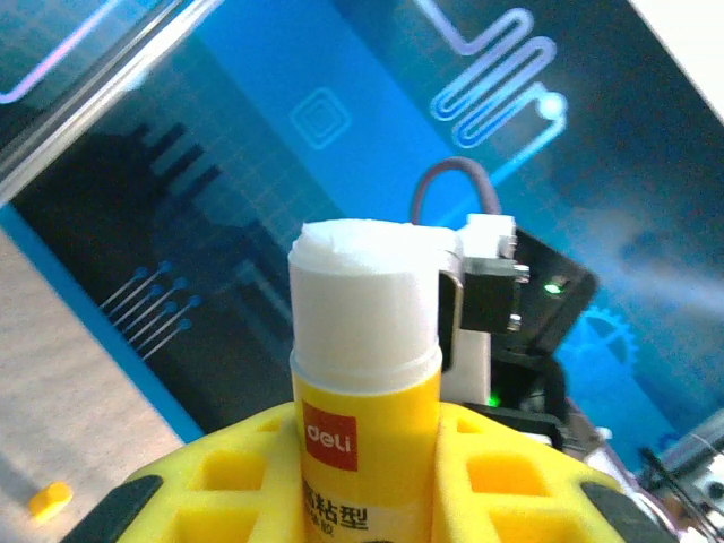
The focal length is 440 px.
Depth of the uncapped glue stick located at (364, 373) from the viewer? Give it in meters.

0.063 m

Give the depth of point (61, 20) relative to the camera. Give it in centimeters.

56.5 cm

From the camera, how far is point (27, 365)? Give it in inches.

20.9 in

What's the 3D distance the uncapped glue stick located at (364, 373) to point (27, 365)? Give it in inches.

24.7 in

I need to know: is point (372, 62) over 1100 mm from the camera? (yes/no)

no

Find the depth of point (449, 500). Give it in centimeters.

6.0 cm

